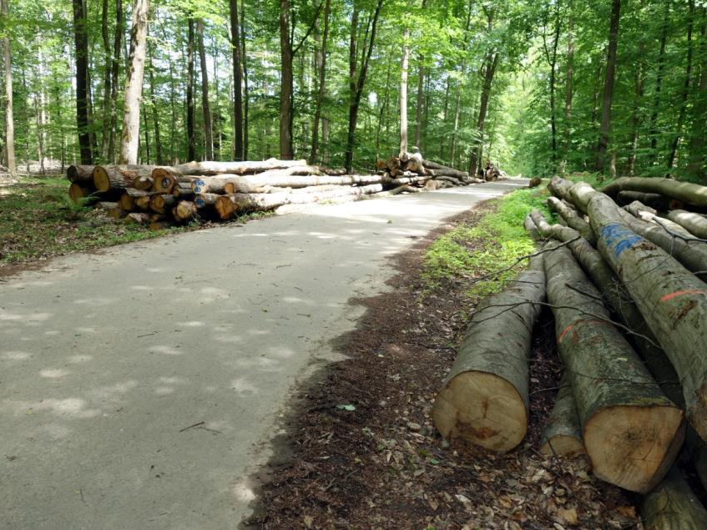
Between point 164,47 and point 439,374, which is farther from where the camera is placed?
point 164,47

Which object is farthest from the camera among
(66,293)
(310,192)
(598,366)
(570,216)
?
(310,192)

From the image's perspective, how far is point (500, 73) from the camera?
37271mm

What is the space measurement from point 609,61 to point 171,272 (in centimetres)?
1896

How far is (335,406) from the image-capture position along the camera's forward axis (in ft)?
10.6

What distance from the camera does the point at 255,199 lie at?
1105 cm

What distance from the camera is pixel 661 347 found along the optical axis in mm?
3056

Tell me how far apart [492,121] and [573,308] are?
3994 centimetres

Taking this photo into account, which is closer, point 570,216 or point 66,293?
point 66,293

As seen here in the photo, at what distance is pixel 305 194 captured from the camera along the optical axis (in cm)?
1368

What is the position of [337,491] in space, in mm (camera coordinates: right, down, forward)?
(-92, 1302, 2506)

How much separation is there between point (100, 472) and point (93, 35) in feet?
78.6

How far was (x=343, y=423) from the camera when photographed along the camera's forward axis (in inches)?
121

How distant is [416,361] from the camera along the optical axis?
4112 mm

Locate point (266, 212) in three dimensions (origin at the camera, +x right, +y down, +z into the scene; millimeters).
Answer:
(-2297, -1388, 11465)

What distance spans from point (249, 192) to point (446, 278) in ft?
23.4

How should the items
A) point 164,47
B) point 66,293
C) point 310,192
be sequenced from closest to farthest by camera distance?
point 66,293
point 310,192
point 164,47

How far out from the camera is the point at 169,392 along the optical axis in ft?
10.4

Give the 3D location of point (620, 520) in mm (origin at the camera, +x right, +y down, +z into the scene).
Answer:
(1536, 1470, 2544)

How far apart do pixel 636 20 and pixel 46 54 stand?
4454 centimetres

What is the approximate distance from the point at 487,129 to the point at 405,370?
1579 inches

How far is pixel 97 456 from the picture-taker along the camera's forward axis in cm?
247
